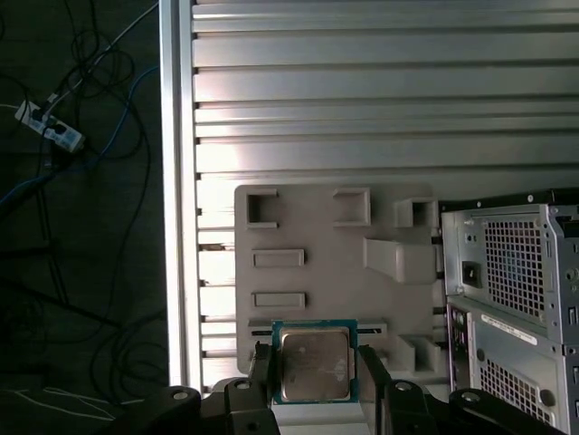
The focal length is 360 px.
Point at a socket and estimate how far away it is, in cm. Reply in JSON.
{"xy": [69, 140], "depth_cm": 119.8}
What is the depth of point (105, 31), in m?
1.220
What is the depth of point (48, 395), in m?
1.218
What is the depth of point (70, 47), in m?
1.218
